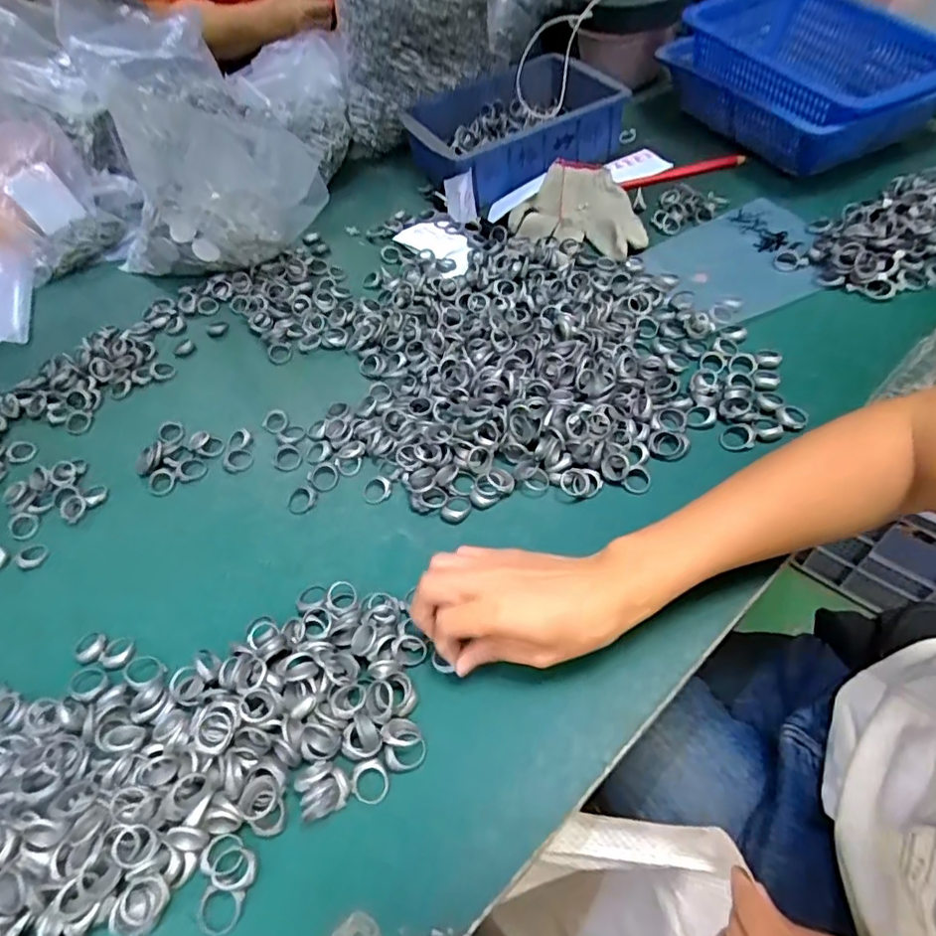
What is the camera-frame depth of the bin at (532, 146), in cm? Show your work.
Edge pixels: (419, 168), (622, 85)
Real size across the view ≈ 29.2 cm
Apparent size = √((622 − 419)² + (168 − 85)²) = 219 px
Focal length ≈ 590 px
Depth = focal length × real size ÷ apparent size = 590 × 29.2 ÷ 219 = 78.7 cm
